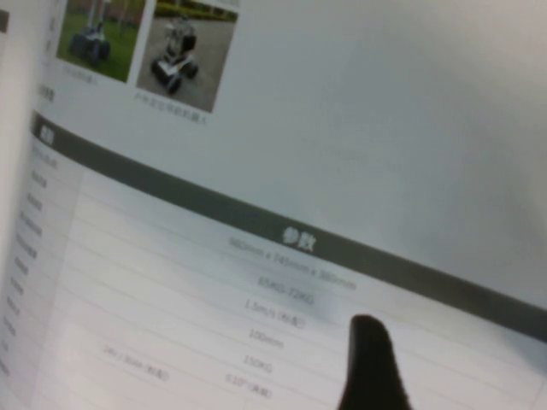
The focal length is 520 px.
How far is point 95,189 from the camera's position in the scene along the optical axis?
0.20m

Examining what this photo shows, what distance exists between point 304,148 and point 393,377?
0.330ft

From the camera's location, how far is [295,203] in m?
0.18

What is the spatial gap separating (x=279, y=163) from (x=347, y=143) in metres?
0.02

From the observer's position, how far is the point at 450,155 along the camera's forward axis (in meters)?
0.16

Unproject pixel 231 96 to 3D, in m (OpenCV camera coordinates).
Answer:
(-0.014, -0.042, 0.181)

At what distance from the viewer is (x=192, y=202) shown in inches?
7.49

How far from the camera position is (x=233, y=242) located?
7.35 inches

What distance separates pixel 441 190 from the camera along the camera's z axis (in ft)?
0.54

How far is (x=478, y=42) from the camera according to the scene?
155mm

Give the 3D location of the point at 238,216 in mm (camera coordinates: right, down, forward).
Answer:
(-12, 0, 185)

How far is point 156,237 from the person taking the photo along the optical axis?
196 mm

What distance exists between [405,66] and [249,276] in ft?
0.29

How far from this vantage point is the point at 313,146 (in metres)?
0.17

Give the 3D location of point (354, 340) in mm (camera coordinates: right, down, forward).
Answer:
(16, 24, 102)

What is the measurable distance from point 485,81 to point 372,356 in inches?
4.02

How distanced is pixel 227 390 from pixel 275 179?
0.261 feet

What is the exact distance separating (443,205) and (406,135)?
0.083 ft
